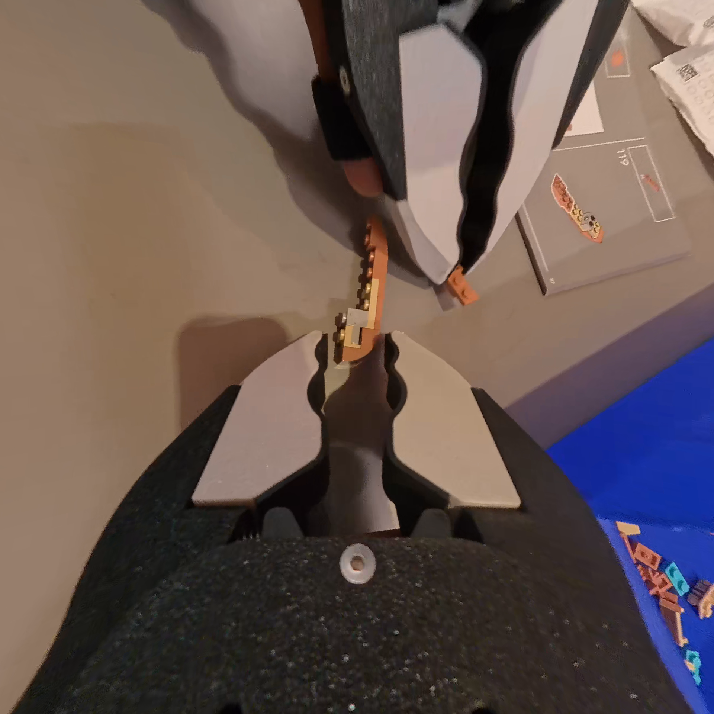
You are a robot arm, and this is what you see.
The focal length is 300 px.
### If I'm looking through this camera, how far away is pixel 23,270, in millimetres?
126 mm.

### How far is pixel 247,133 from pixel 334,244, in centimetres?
7.2 cm.

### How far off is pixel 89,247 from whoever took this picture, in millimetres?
132 mm.

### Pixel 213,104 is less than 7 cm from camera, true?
No.

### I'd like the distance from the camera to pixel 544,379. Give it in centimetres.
17.0 cm.

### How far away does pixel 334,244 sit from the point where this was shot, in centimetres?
15.6 cm.

